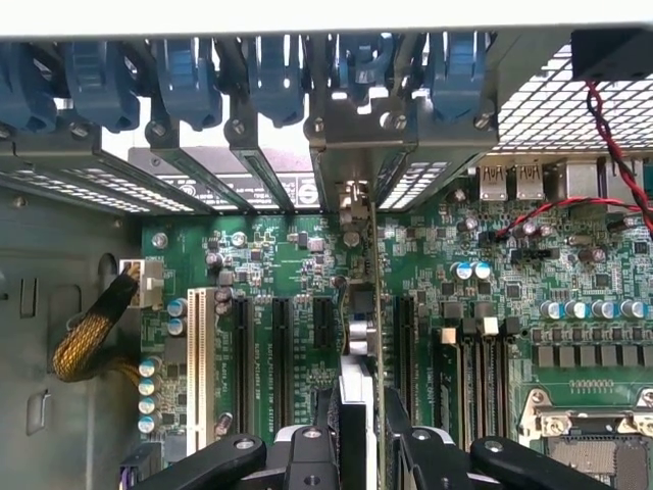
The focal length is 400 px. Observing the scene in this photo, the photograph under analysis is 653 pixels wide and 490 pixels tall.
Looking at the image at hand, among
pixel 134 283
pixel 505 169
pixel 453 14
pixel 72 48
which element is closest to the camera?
pixel 453 14

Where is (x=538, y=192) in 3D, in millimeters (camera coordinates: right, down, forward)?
(103, -28, 194)

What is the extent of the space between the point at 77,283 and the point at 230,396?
0.298 ft

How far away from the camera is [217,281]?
0.690 ft

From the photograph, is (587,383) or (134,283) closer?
(134,283)

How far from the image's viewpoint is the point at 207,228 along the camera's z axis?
0.212m

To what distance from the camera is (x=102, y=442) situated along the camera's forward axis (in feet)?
0.604

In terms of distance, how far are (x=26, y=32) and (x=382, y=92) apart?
0.072 metres

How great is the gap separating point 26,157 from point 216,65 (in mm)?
57

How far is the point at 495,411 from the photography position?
0.200m

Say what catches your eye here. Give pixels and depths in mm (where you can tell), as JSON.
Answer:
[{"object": "blue retention clips", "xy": [275, 77], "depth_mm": 87}, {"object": "gpu", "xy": [362, 337]}]

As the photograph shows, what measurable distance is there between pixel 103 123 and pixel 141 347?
14.6 cm

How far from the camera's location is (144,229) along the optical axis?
212 mm

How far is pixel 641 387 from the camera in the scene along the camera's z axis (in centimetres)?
20.2

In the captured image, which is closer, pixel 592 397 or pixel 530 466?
pixel 530 466

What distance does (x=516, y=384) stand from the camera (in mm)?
204

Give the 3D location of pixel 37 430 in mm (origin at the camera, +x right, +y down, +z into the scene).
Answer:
(-107, 67, 147)

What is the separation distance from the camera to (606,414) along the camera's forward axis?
194 millimetres
